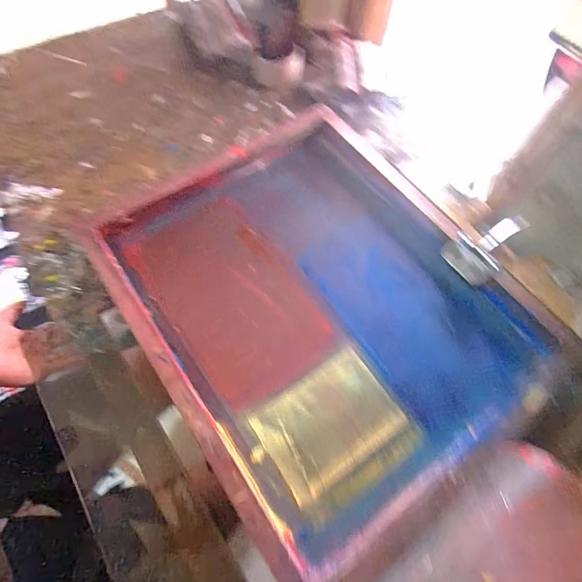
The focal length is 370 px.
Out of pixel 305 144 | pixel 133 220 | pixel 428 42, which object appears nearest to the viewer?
pixel 133 220

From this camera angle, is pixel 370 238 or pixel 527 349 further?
pixel 370 238

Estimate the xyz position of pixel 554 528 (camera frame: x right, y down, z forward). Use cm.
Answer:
(28.8, 26.0, 38.7)

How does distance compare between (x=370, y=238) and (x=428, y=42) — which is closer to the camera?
(x=370, y=238)

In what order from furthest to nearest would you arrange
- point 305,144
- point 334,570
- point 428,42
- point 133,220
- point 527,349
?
1. point 428,42
2. point 305,144
3. point 133,220
4. point 527,349
5. point 334,570

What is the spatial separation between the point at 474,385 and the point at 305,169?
16.73 inches

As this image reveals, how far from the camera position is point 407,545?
14.20 inches

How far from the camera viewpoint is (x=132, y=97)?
714mm

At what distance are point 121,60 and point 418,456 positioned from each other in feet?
2.889

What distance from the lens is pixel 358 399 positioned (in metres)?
0.449

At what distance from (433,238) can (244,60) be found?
0.526 metres

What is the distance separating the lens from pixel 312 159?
0.635 metres

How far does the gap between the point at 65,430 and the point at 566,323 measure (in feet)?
2.173

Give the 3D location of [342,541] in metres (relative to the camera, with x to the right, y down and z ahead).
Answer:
(0.054, 0.266, 0.377)

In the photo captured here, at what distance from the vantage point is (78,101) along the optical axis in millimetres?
701

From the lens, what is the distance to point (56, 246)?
0.545m

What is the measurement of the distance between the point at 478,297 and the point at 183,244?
430mm

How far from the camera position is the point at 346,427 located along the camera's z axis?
436mm

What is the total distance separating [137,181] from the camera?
607mm

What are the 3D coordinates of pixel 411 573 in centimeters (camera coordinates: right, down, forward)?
(11.7, 27.5, 34.4)

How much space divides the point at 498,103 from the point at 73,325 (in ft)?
3.710

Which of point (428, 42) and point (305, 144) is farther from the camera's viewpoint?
point (428, 42)

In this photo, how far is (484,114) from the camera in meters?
1.022
